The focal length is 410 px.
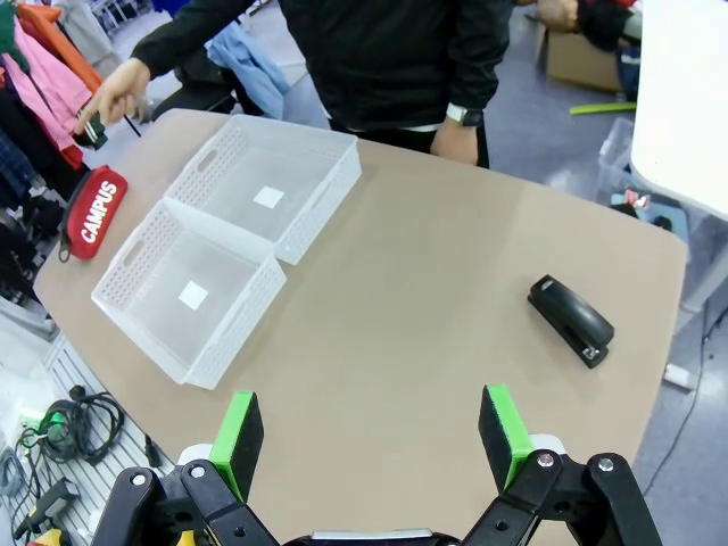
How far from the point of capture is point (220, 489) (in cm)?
8.5

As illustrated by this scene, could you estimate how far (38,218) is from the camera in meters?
2.42

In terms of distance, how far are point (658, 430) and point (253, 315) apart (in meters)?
1.34

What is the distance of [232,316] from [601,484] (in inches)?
18.73

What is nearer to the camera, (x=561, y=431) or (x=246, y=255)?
(x=561, y=431)

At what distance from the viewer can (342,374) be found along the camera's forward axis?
1.648 ft

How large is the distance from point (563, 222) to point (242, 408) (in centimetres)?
52.4

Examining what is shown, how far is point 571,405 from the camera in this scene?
412 millimetres

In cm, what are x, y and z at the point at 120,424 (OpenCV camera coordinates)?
(-48.9, 28.8, 69.3)

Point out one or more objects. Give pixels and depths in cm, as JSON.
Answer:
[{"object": "stapler", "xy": [569, 322], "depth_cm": 41.7}, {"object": "red zip pouch", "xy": [94, 212], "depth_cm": 76.5}]

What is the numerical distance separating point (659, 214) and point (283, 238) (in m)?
1.06

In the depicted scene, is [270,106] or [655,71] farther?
[270,106]

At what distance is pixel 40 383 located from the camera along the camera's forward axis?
0.77 m

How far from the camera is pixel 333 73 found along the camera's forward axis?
2.168 ft

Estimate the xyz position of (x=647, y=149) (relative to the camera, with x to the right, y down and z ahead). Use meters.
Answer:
(0.473, -0.220, 0.552)

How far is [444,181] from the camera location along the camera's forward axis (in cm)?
60.8

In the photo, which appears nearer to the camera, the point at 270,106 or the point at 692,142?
the point at 692,142

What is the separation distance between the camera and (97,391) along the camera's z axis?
0.76 meters
